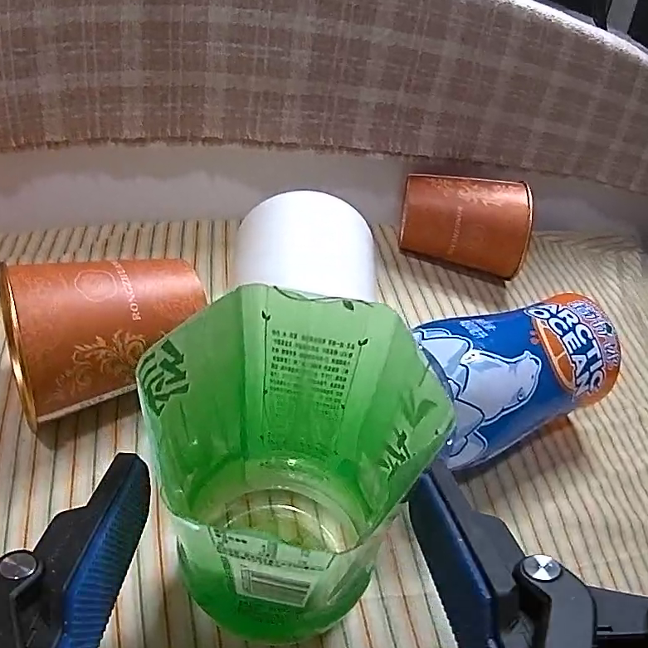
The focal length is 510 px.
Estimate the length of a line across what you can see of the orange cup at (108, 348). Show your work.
Actual size: about 5.7 cm
Edge pixels: (99, 261), (114, 398)
Apparent size = sqrt((114 - 99)^2 + (398 - 261)^2) = 138 px
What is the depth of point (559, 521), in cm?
21.1
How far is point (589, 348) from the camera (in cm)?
21.7
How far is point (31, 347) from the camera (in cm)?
17.2
